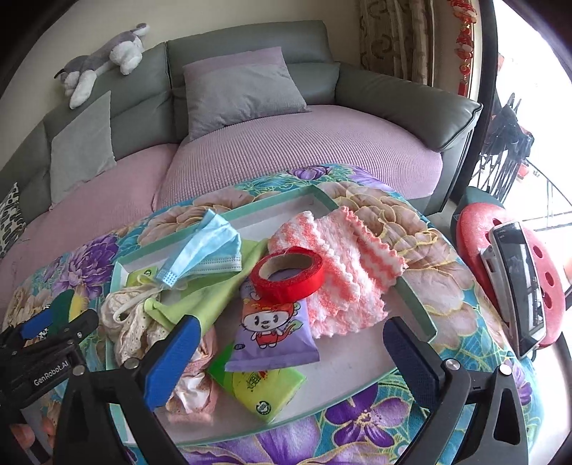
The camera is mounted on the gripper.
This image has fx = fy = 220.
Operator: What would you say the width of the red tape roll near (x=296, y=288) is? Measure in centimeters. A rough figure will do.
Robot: 5 centimeters
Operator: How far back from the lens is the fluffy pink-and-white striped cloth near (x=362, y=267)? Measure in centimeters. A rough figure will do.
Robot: 19 centimeters
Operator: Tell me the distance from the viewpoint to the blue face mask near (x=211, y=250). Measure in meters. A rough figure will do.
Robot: 0.19 meters
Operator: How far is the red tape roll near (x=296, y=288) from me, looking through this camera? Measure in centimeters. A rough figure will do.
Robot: 15 centimeters
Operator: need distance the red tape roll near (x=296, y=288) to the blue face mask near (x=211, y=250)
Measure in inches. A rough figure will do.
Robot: 4 inches
